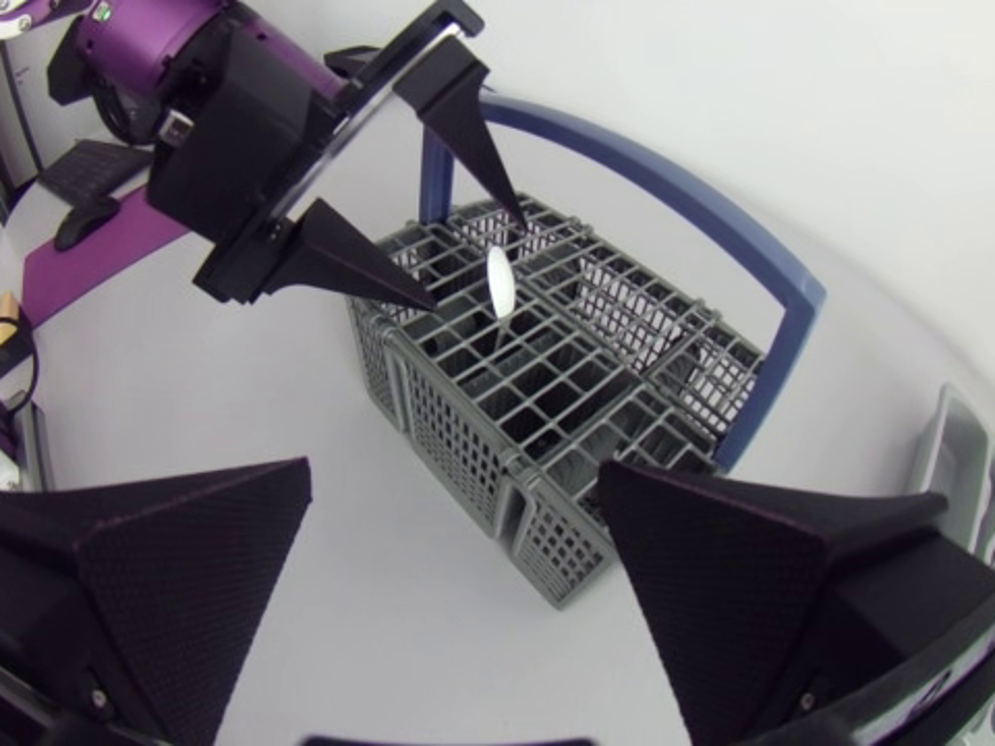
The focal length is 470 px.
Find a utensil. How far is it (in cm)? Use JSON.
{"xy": [498, 280], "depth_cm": 22.2}
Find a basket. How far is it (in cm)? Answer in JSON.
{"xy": [542, 394], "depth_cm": 20.4}
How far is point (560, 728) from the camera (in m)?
0.193
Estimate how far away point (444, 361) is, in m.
0.220
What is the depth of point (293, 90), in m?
0.116
